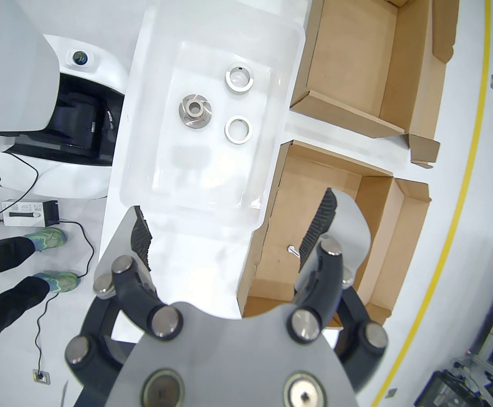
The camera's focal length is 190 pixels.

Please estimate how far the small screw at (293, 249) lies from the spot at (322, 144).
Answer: around 0.226 metres
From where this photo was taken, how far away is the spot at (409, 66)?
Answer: around 0.324 metres
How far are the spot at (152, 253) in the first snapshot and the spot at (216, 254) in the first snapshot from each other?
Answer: around 0.122 metres
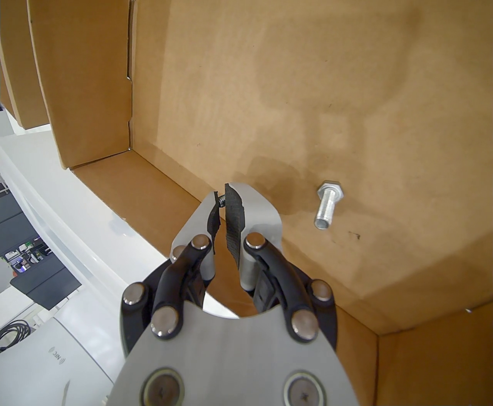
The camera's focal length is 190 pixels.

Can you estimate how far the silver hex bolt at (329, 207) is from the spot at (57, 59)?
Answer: around 0.189 metres
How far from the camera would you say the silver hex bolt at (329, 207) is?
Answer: around 0.095 metres
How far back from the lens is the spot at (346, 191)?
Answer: around 0.112 metres
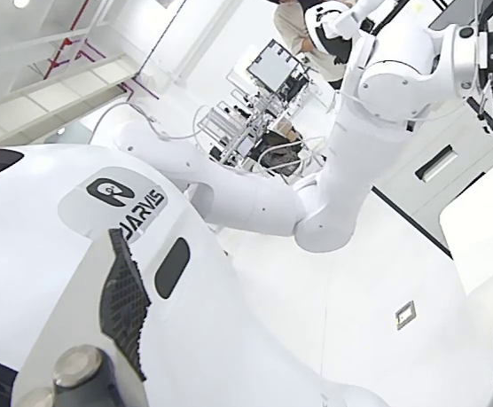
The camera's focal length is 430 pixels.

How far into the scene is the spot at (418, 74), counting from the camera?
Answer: around 0.425 metres
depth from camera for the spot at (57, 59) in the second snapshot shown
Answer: around 0.109 metres
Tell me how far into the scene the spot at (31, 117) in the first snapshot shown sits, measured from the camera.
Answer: around 0.265 metres
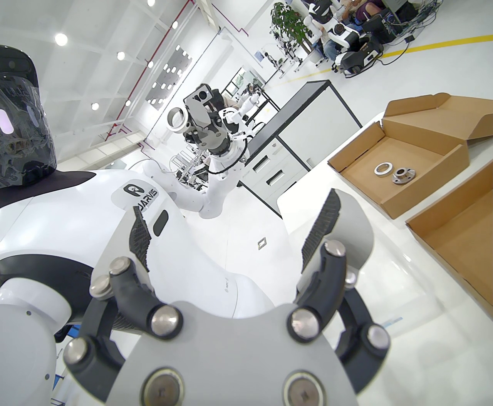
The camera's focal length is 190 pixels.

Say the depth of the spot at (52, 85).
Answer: around 3.249 metres
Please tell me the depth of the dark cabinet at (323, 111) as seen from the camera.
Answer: around 0.968 metres
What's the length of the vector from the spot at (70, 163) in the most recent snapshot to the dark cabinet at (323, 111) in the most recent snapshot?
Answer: around 5.547 metres
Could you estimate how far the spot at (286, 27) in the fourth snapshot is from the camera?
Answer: around 3.375 metres
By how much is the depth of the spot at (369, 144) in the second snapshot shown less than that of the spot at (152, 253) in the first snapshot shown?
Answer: 0.259 metres
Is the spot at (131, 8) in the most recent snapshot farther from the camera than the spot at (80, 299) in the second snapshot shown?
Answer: yes
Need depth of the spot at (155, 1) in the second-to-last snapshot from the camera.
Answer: around 5.887 metres
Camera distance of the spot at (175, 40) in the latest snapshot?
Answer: around 4.532 metres
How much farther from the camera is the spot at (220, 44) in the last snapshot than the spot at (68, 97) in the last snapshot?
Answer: around 0.882 metres
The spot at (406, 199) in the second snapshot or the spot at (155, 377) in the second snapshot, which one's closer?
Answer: the spot at (155, 377) in the second snapshot
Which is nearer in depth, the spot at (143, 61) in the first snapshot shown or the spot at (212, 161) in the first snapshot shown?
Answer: the spot at (143, 61) in the first snapshot shown
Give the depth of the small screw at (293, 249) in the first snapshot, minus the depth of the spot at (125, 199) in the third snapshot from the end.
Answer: 0.225 metres
